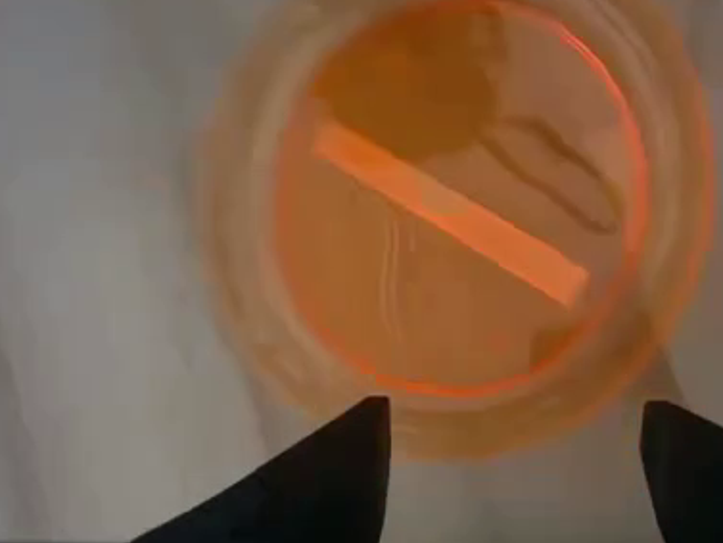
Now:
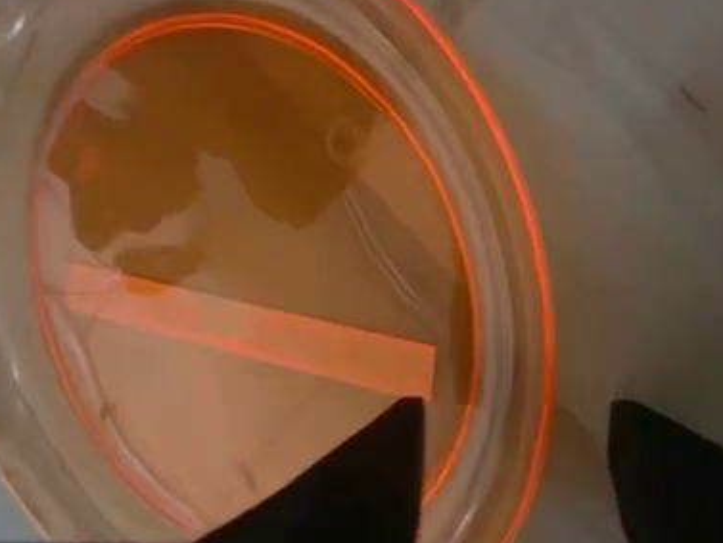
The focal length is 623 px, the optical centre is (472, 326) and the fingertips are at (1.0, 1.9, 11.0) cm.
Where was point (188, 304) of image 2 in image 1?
[410, 177]
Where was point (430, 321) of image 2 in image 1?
[595, 256]
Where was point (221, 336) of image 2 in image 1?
[430, 210]
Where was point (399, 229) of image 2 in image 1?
[601, 193]
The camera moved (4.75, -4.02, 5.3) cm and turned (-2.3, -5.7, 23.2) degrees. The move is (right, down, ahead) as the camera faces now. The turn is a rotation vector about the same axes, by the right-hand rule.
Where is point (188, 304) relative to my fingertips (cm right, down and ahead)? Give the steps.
Same point in image 1: (410, 177)
Lens distortion: small
Without the rotation = (410, 177) rotated by (2.3, 5.7, -23.2) degrees = (412, 177)
Shift in x = 412 - 188 = 224 px
Pixels from centre = 412 - 472 = -60 px
Depth = (focal length × move right - pixels from centre × move ahead) / shift = (623 × 4.75 - (-60) × 5.3) / 224 = (2959.25 - (-318)) / 224 = 3277.25 / 224 = 14.6 cm
Right of the camera = (x - centre x) × depth / focal length = (188 - 472) × 14.6 / 623 = -6.7 cm
Down from the camera = (y - centre y) × depth / focal length = (304 - 326) × 14.6 / 623 = -0.5 cm
From the fingertips = (right, down, depth) - fingertips = (-6.7, -0.5, 14.6) - (1.0, 1.9, 11.0) = (-7.7, -2.4, 3.6) cm
Between the fingers? no
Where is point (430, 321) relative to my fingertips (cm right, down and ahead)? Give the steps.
Same point in image 1: (595, 256)
Lens distortion: small
Without the rotation = (595, 256) rotated by (2.3, 5.7, -23.2) degrees = (616, 173)
Shift in x = 616 - 430 = 186 px
Pixels from centre = 616 - 472 = 144 px
Depth = (focal length × move right - pixels from centre × move ahead) / shift = (623 × 4.75 - 144 × 5.3) / 186 = (2959.25 - 763.2) / 186 = 2196.05 / 186 = 11.8 cm
Right of the camera = (x - centre x) × depth / focal length = (430 - 472) × 11.8 / 623 = -0.8 cm
Down from the camera = (y - centre y) × depth / focal length = (321 - 326) × 11.8 / 623 = -0.1 cm
From the fingertips = (right, down, depth) - fingertips = (-0.8, -0.1, 11.8) - (1.0, 1.9, 11.0) = (-1.8, -2.0, 0.8) cm
Between the fingers? maybe
